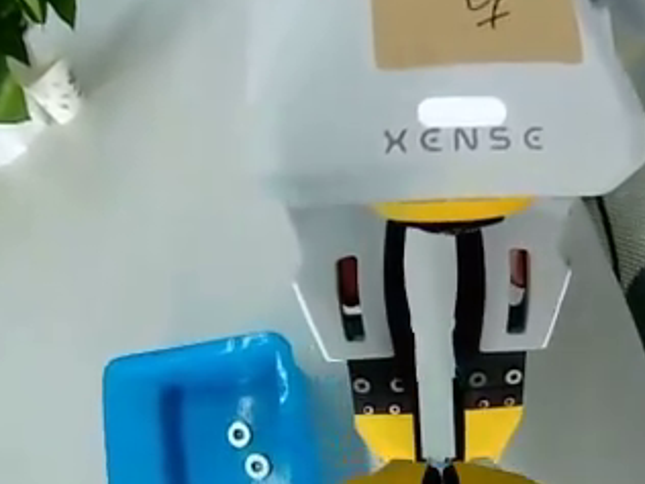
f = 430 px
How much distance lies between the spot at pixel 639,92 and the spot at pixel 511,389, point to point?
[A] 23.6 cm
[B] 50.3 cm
A
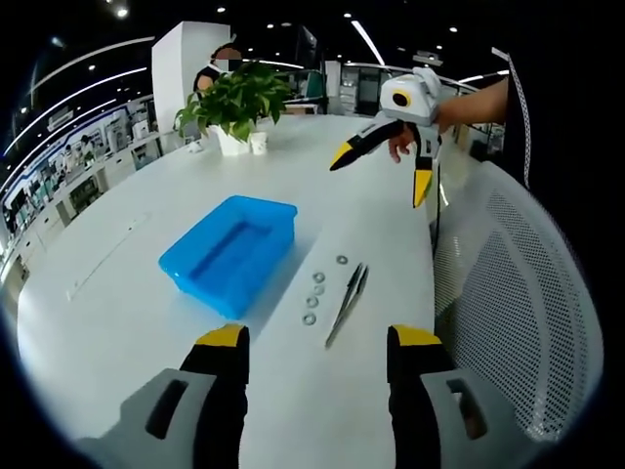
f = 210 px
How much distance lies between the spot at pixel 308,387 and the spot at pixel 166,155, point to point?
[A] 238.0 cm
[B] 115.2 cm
B
